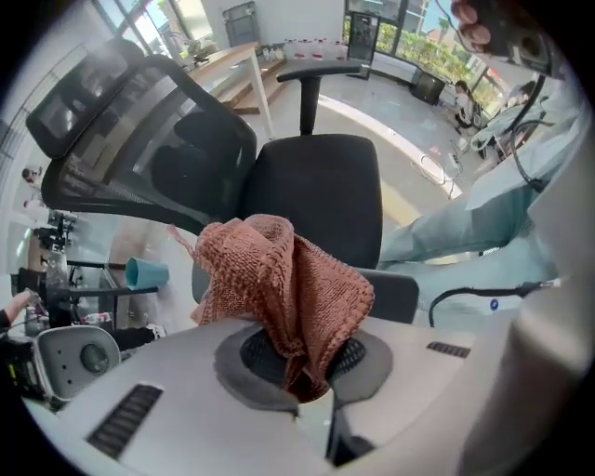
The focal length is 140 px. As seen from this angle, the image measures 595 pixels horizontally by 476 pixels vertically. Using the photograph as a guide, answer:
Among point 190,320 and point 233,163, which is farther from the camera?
point 190,320

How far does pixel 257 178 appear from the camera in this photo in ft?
1.654

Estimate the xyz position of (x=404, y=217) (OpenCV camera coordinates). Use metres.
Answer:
(0.805, -0.156, 0.907)

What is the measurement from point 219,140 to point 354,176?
46.0 centimetres

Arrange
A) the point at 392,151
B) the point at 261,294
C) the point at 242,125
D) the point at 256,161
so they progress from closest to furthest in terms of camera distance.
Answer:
the point at 261,294 → the point at 242,125 → the point at 256,161 → the point at 392,151

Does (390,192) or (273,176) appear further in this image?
(390,192)

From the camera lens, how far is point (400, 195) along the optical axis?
0.942 meters

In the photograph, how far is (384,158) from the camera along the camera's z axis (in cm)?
102.2

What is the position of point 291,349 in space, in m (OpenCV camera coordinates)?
(-0.005, 0.080, 0.086)

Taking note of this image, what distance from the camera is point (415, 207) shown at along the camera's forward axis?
3.001 feet

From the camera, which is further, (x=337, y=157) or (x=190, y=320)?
(x=190, y=320)

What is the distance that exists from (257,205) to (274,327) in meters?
0.449

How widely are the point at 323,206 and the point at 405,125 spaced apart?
178.5cm

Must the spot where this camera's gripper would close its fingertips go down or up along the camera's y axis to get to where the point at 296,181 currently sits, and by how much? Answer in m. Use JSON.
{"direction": "up", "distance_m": 0.246}

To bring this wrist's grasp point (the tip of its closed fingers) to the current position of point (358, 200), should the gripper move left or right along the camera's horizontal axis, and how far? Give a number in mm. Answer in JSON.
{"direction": "right", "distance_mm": 180}

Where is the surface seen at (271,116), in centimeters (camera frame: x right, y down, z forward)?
(-28.9, -131.4, 123.5)

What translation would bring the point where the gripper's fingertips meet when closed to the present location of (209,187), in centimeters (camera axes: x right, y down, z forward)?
(-28.5, -21.2, 27.7)

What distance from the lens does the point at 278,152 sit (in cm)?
50.4

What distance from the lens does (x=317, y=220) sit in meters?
0.422

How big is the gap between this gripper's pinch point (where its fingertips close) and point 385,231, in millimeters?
1001

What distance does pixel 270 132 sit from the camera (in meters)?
1.069

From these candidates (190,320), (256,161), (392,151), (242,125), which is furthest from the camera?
(392,151)

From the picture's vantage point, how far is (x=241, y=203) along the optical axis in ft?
1.655

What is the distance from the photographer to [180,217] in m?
0.323

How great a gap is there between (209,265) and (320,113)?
68.89 inches

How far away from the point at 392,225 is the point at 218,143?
1101 millimetres

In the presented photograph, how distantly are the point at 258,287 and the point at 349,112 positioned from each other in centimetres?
187.0
